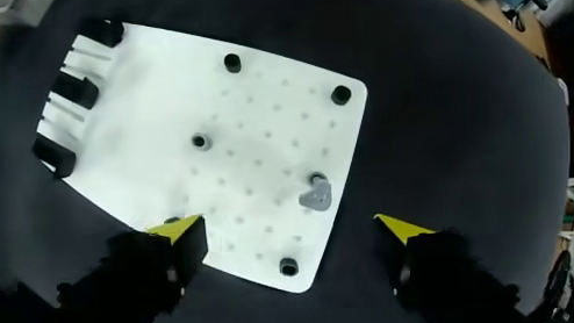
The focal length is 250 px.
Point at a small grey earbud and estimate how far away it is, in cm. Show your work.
Pixel: (315, 196)
Endpoints: (310, 208), (327, 180)
Size in the image = √((327 - 310)² + (208 - 180)²) = 33 px
Physical size ≈ 1.8 cm
Depth = focal length · physical size / size in the image = 250 · 1.8 / 33 = 13.6 cm
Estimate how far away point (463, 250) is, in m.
0.059
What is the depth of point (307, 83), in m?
0.176
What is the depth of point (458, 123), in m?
0.187
